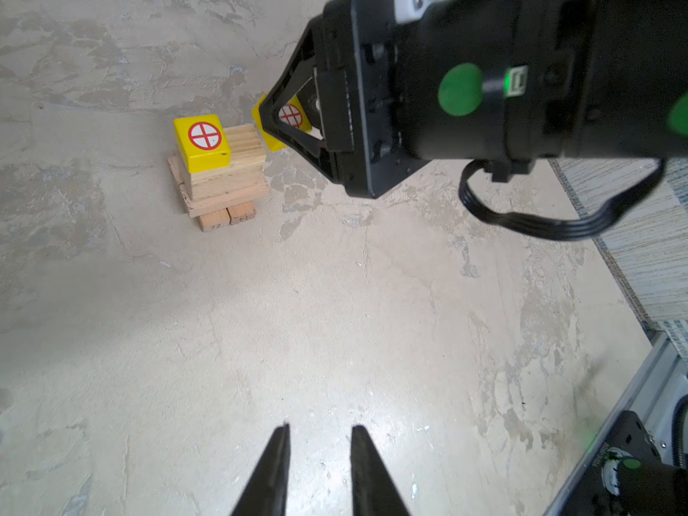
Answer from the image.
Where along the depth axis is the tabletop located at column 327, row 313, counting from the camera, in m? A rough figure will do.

0.29 m

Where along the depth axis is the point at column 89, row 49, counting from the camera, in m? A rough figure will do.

0.26 m

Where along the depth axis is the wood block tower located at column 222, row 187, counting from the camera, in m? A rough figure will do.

0.24 m

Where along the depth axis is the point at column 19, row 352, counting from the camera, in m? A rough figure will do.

0.18 m

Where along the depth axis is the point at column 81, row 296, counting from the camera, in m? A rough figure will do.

0.21 m

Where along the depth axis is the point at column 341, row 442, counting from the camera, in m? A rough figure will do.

0.26 m

